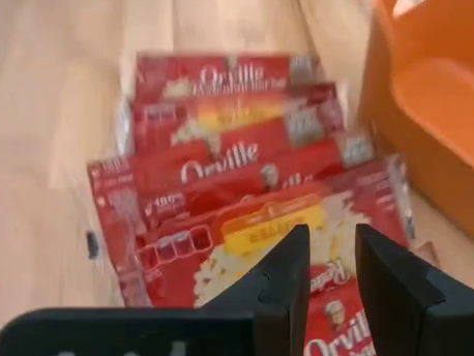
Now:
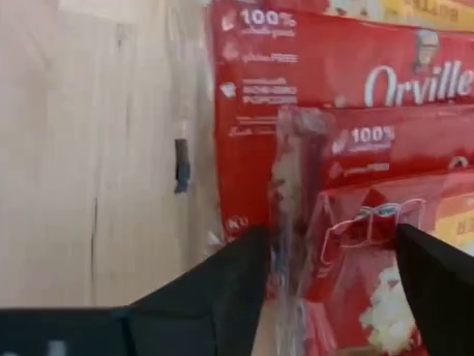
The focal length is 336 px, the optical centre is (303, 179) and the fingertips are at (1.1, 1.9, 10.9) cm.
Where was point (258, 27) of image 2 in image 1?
[110, 168]
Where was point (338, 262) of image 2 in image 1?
[158, 270]
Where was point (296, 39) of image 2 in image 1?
[130, 168]
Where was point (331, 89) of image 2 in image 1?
[156, 183]
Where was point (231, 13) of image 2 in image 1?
[96, 167]
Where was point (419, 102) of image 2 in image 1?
[221, 171]
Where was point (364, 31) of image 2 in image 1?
[171, 150]
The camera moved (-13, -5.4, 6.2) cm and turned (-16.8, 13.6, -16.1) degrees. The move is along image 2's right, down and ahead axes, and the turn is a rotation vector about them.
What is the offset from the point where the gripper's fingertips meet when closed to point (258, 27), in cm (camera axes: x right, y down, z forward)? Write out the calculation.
In image 1: (110, 168)
Lens distortion: small
Without the rotation = (110, 168) rotated by (16.8, -13.6, 16.1) degrees = (-10, -32)
Shift in x = -10 - 258 = -268 px
Pixels from centre = -10 - 303 = -313 px
Depth = (focal length × move right - pixels from centre × move ahead) / shift = (336 × (-13) - (-313) × 6.2) / (-268) = (-4368 - (-1940.6)) / (-268) = -2427.4 / (-268) = 9.1 cm
Right of the camera = (x - centre x) × depth / focal length = (258 - 303) × 9.1 / 336 = -1.2 cm
Down from the camera = (y - centre y) × depth / focal length = (27 - 179) × 9.1 / 336 = -4.1 cm
Offset = (right, down, depth) - fingertips = (-1.2, -4.1, 9.1) - (1.1, 1.9, 10.9) = (-2.3, -6.0, -1.8) cm
Would closing now pinch that exact spot? no
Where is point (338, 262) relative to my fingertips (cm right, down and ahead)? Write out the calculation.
In image 1: (158, 270)
Lens distortion: small
Without the rotation = (158, 270) rotated by (16.8, -13.6, 16.1) degrees = (46, 115)
Shift in x = 46 - 338 = -292 px
Pixels from centre = 46 - 303 = -257 px
Depth = (focal length × move right - pixels from centre × move ahead) / shift = (336 × (-13) - (-257) × 6.2) / (-292) = (-4368 - (-1593.4)) / (-292) = -2774.6 / (-292) = 9.5 cm
Right of the camera = (x - centre x) × depth / focal length = (338 - 303) × 9.5 / 336 = 1.0 cm
Down from the camera = (y - centre y) × depth / focal length = (262 - 179) × 9.5 / 336 = 2.3 cm
Offset = (right, down, depth) - fingertips = (1.0, 2.3, 9.5) - (1.1, 1.9, 10.9) = (-0.1, 0.4, -1.4) cm
Would closing now pinch that exact spot? yes
